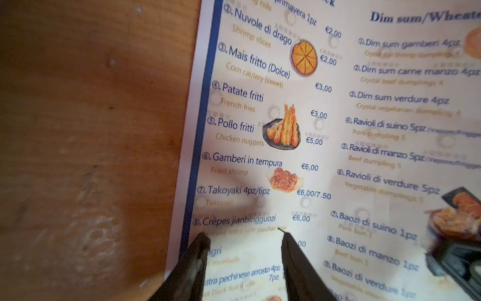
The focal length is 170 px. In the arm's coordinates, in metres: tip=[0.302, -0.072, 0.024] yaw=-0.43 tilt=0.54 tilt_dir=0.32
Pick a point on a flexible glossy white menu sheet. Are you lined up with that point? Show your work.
Flexible glossy white menu sheet: pixel (331, 143)
Going straight down, the gripper lands at: (239, 234)
Offset right in the image: about 0.068 m
Offset up in the image: about 0.049 m
Image right, in the arm's axes = (cos(yaw), sin(yaw)) = (cos(-0.43), sin(-0.43)) = (0.909, -0.417)
Image up, in the arm's axes = (-sin(yaw), cos(yaw)) = (0.417, 0.909)
Move = offset right * image right + offset up * image up = 0.068 * (0.909, -0.417) + 0.049 * (0.417, 0.909) = (0.082, 0.016) m
New position = tip + move = (0.302, -0.072) + (0.082, 0.016) = (0.384, -0.056) m
Length of the move = sqrt(0.082^2 + 0.016^2) = 0.084 m
Lined up (within 0.02 m)? 0.084 >= 0.02, so no
